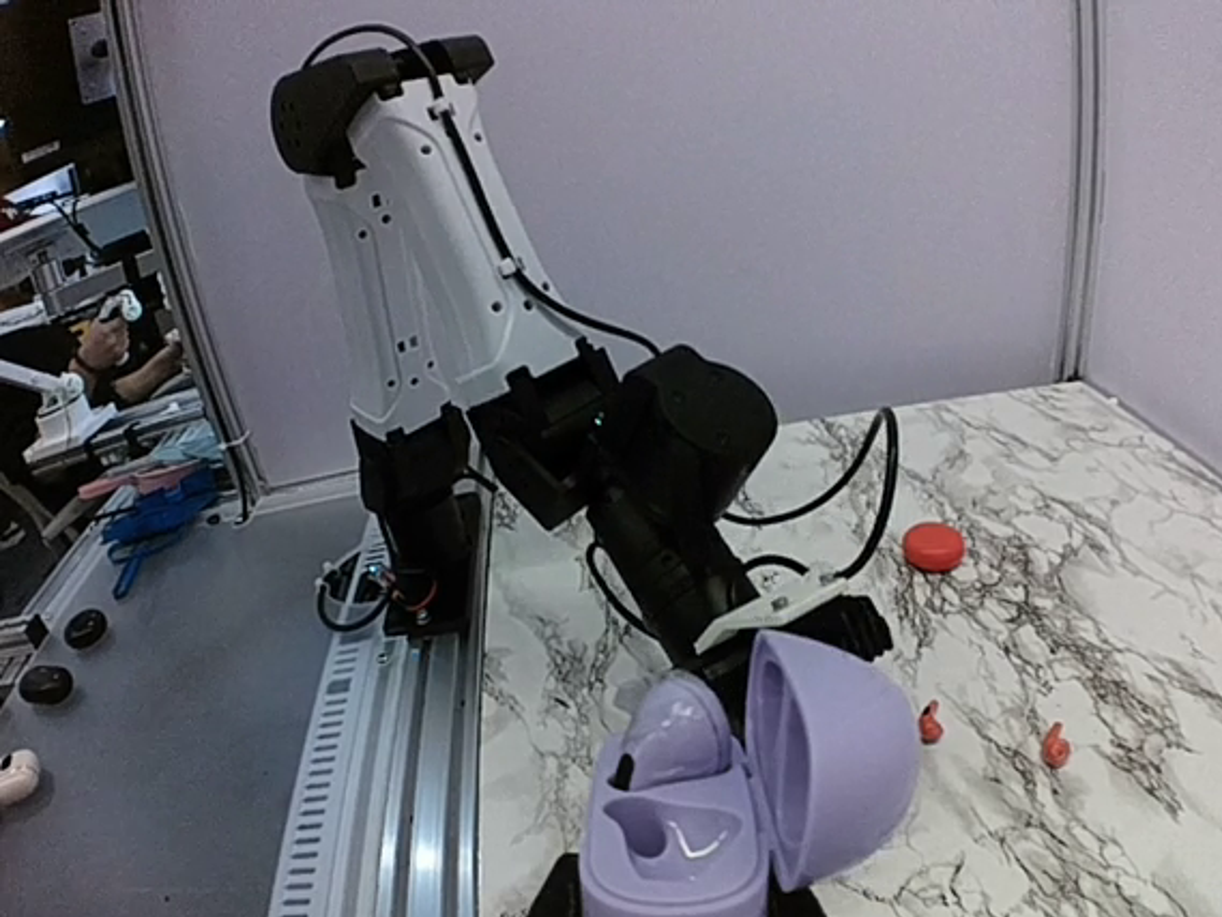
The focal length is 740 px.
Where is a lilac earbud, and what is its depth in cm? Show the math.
Position in the image: (675, 741)
Endpoints: (624, 737), (725, 718)
Size in pixels = sqrt((725 - 624)^2 + (737 - 718)^2) = 103 px
True size: about 1.3 cm
Depth = focal length * true size / size in pixels = 740 * 1.3 / 103 = 9.3 cm
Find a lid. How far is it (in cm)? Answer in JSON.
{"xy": [827, 720], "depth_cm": 7.5}
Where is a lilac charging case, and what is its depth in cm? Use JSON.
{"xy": [679, 853], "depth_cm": 7.6}
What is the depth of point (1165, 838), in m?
0.315
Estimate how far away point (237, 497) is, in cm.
78.0
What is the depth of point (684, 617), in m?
0.352
